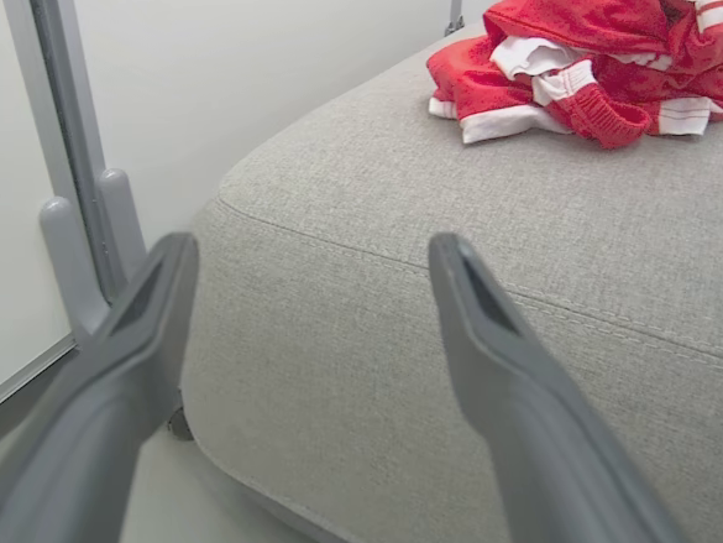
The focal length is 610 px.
**Is the clothing @ x=602, y=48 more distant from the camera than 200 millimeters? Return a boolean.**
True

**How far are the spot at pixel x=221, y=445 and the clothing @ x=602, y=48 from each other? Answer in millimetres. Tell me briefly.**
It's about 386 millimeters.

**the depth at the spot at pixel x=262, y=424? Answer in millimetres. Tell me briefly.**
The depth is 423 millimeters.

**Tell which is farther away: the spot at pixel x=695, y=295 or the spot at pixel x=244, y=71. Tell me briefly.**
Farther: the spot at pixel x=244, y=71

**Is the spot at pixel x=650, y=381 out past 100 millimeters from the camera? Return a boolean.**
True

